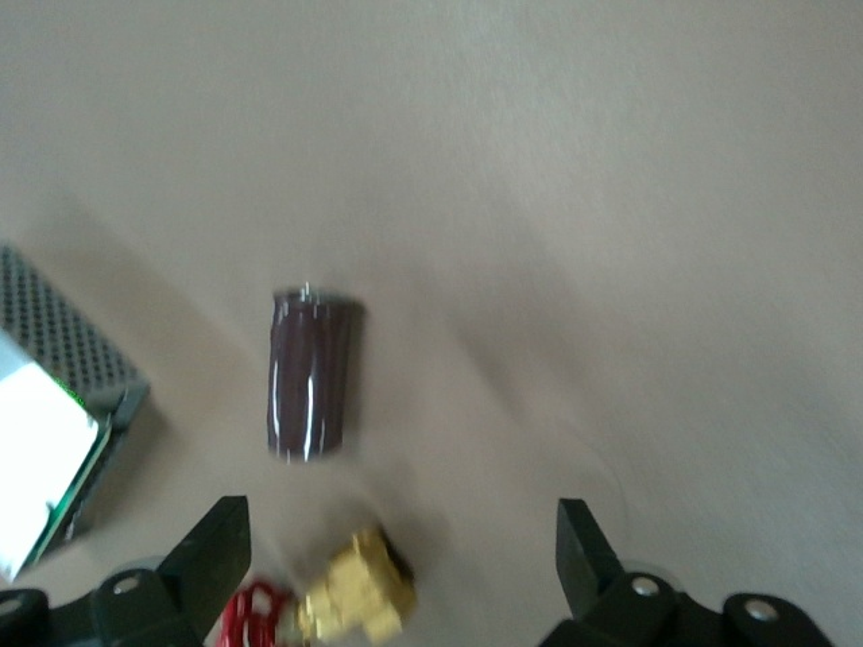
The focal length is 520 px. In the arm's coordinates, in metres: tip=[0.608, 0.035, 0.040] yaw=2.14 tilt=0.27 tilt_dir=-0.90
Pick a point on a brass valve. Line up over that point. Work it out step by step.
Brass valve: pixel (355, 589)
Spot straight below the gripper: (441, 470)
Gap right in the picture ≈ -0.030 m
Gap up in the picture ≈ -0.044 m
Picture right, in the arm's axes = (cos(yaw), sin(yaw)) = (cos(2.14), sin(2.14)) = (-0.539, 0.842)
Picture up, in the arm's axes = (-sin(yaw), cos(yaw)) = (-0.842, -0.539)
Move = gap right × picture right + gap up × picture up = -0.030 × (-0.539, 0.842) + (-0.044) × (-0.842, -0.539) = (0.053, -0.002) m
New position = tip + move = (0.608, 0.035) + (0.053, -0.002) = (0.661, 0.033) m
Length of the move = √(0.053² + (-0.002)²) = 0.053 m
Lined up before moving (within 0.02 m)? 0.053 ≥ 0.02, so no
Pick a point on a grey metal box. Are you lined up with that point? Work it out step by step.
Grey metal box: pixel (55, 391)
Spot straight below the gripper: (441, 470)
Gap right in the picture ≈ -0.154 m
Gap up in the picture ≈ 0.034 m
Picture right, in the arm's axes = (cos(yaw), sin(yaw)) = (cos(2.14), sin(2.14)) = (-0.539, 0.842)
Picture up, in the arm's axes = (-sin(yaw), cos(yaw)) = (-0.842, -0.539)
Move = gap right × picture right + gap up × picture up = -0.154 × (-0.539, 0.842) + 0.034 × (-0.842, -0.539) = (0.054, -0.148) m
New position = tip + move = (0.608, 0.035) + (0.054, -0.148) = (0.662, -0.113) m
Length of the move = √(0.054² + (-0.148)²) = 0.158 m
Lined up (within 0.02 m)? 0.158 ≥ 0.02, so no
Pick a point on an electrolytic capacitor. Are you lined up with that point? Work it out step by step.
Electrolytic capacitor: pixel (314, 375)
Spot straight below the gripper: (441, 470)
Gap right in the picture ≈ -0.042 m
Gap up in the picture ≈ 0.042 m
Picture right, in the arm's axes = (cos(yaw), sin(yaw)) = (cos(2.14), sin(2.14)) = (-0.539, 0.842)
Picture up, in the arm's axes = (-sin(yaw), cos(yaw)) = (-0.842, -0.539)
Move = gap right × picture right + gap up × picture up = -0.042 × (-0.539, 0.842) + 0.042 × (-0.842, -0.539) = (-0.013, -0.058) m
New position = tip + move = (0.608, 0.035) + (-0.013, -0.058) = (0.595, -0.023) m
Length of the move = √((-0.013)² + (-0.058)²) = 0.059 m
Lined up (within 0.02 m)? 0.059 ≥ 0.02, so no
